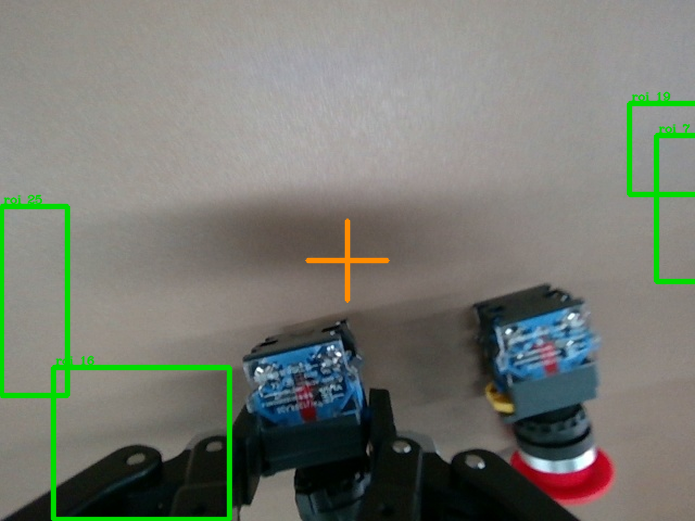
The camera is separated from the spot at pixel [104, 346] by 176 millimetres.
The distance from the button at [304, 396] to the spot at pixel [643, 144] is 161 millimetres.
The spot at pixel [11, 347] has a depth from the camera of 175 millimetres.
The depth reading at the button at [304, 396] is 134 millimetres.
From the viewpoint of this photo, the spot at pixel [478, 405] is 186 millimetres away.
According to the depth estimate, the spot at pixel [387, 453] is 113 millimetres from the camera.
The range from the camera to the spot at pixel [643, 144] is 164 millimetres.
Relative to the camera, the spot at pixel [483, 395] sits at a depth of 185 millimetres.
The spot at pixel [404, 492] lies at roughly 92 millimetres from the camera.
